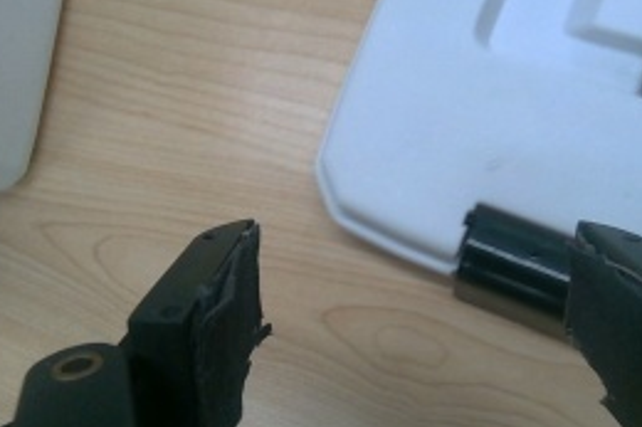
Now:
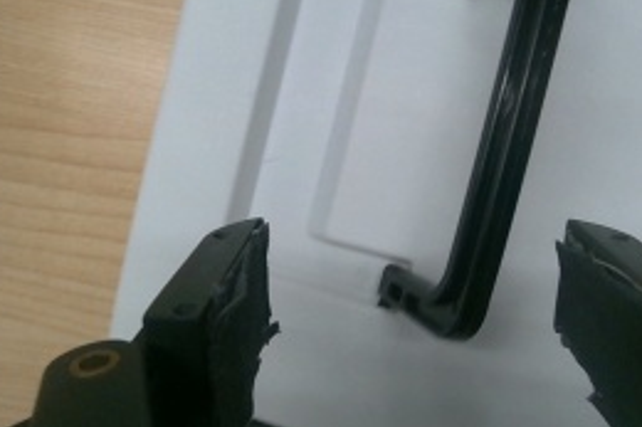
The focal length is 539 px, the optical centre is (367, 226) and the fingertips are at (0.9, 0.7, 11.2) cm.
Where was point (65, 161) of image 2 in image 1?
out of view
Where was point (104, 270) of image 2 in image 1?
[311, 88]
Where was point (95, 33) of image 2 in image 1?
out of view
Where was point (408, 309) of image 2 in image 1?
out of view
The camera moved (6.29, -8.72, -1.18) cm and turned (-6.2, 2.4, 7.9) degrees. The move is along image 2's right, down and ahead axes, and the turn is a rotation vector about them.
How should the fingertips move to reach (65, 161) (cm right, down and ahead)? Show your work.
In image 1: out of view, so can't triangulate
Depth by eye ≈ 21.1 cm
Right of the camera = (x - centre x) · depth / focal length = (65 - 367) · 21.1 / 539 = -11.8 cm
Down from the camera = (y - centre y) · depth / focal length = (161 - 226) · 21.1 / 539 = -2.5 cm
Offset = (right, down, depth) - fingertips = (-11.8, -2.5, 21.1) - (0.9, 0.7, 11.2) = (-12.7, -3.2, 9.9) cm
Would closing now pinch that exact spot? no
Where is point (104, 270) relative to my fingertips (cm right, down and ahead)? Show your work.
In image 1: (311, 88)
Lens distortion: small
Without the rotation = (311, 88) rotated by (6.2, -2.4, -7.9) degrees = (262, 34)
Disparity in y = 34 - 270 = -236 px
Pixels from centre = 34 - 226 = -192 px
Depth = (focal length · move down - pixels from centre · move ahead) / disparity = (539 · (-8.72) - (-192) · (-1.18)) / (-236) = (-4700.08 - 226.56) / (-236) = -4926.64 / (-236) = 20.9 cm
Right of the camera = (x - centre x) · depth / focal length = (104 - 367) · 20.9 / 539 = -10.2 cm
Down from the camera = (y - centre y) · depth / focal length = (270 - 226) · 20.9 / 539 = 1.7 cm
Offset = (right, down, depth) - fingertips = (-10.2, 1.7, 20.9) - (0.9, 0.7, 11.2) = (-11.1, 1.0, 9.7) cm
Would closing now pinch that exact spot? no
